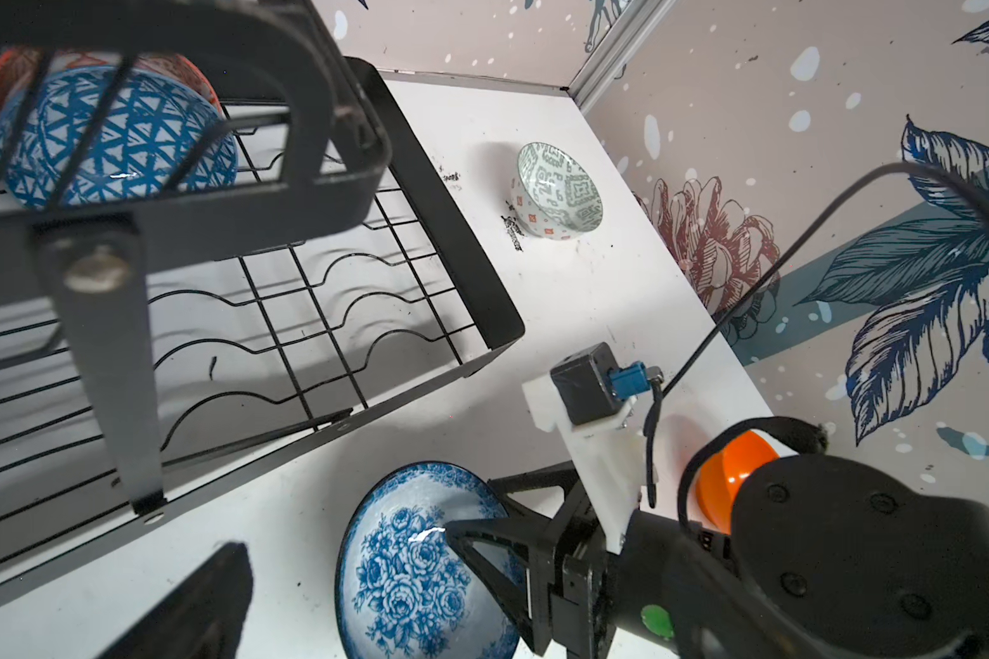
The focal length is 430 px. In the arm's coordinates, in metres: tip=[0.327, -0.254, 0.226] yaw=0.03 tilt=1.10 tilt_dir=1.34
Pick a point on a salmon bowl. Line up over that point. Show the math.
Salmon bowl: pixel (6, 76)
Where the gripper would land: (291, 595)
Error right in the image ≈ -0.190 m
Error up in the image ≈ 0.203 m
Image right, in the arm's axes = (cos(yaw), sin(yaw)) = (cos(0.03), sin(0.03)) = (1.000, 0.030)
Image up, in the arm's axes = (-sin(yaw), cos(yaw)) = (-0.030, 1.000)
Move = error right × image right + error up × image up = -0.190 × (1.000, 0.030) + 0.203 × (-0.030, 1.000) = (-0.196, 0.197) m
Target = tip + move = (0.327, -0.254) + (-0.196, 0.197) = (0.131, -0.057) m
Distance to move = √((-0.196)² + 0.197²) = 0.278 m
Lined up already (within 0.02 m)? 0.278 ≥ 0.02, so no
